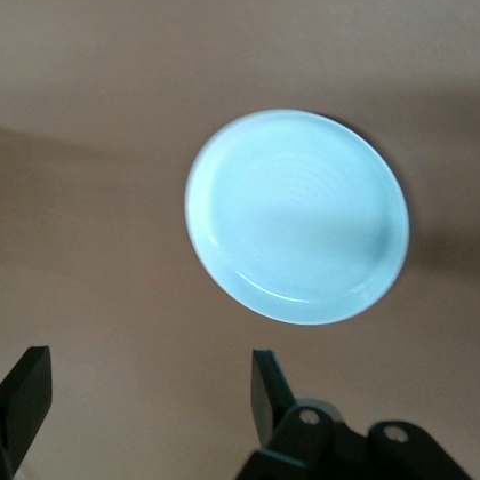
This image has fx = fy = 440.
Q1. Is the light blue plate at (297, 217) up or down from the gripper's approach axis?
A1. Up

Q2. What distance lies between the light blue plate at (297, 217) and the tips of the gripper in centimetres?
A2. Approximately 24.1 cm

